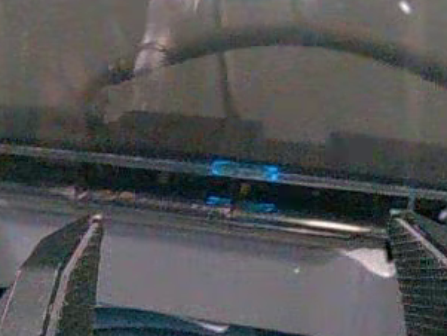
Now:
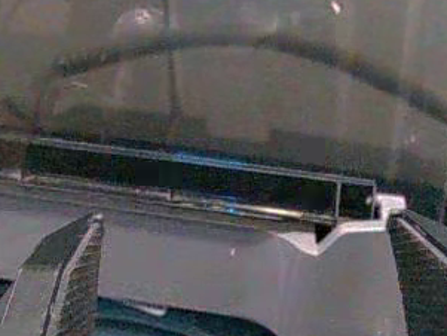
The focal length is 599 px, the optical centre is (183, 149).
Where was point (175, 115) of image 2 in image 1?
[230, 122]
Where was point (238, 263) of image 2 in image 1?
[303, 281]
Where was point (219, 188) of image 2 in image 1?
[275, 203]
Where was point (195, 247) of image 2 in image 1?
[256, 264]
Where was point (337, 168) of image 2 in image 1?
[410, 180]
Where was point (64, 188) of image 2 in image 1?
[119, 205]
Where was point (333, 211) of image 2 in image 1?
hidden
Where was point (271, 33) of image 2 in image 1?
[332, 37]
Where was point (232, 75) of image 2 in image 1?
[291, 83]
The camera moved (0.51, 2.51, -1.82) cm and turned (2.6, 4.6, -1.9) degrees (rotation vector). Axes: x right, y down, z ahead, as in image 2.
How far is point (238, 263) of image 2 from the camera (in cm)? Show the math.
Match in image 1: (303, 281)
Lens distortion: small
With the camera's turn undone = (303, 281) rotated by (-2.6, -4.6, 1.9) degrees = (250, 311)
Disparity in y = 311 - 263 = 48 px
Pixels from centre = 311 - 149 = 162 px
Depth = (focal length * move down - pixels from centre * move ahead) / disparity = (599 * 2.51 - 162 * (-1.82)) / 48 = (1503.49 - (-294.84)) / 48 = 1798.33 / 48 = 37.5 cm
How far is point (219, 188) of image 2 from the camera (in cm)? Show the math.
Match in image 1: (275, 203)
Lens distortion: small
With the camera's turn undone = (275, 203) rotated by (-2.6, -4.6, 1.9) degrees = (224, 232)
Disparity in y = 232 - 188 = 44 px
Pixels from centre = 232 - 149 = 83 px
Depth = (focal length * move down - pixels from centre * move ahead) / disparity = (599 * 2.51 - 83 * (-1.82)) / 44 = (1503.49 - (-151.06)) / 44 = 1654.55 / 44 = 37.6 cm
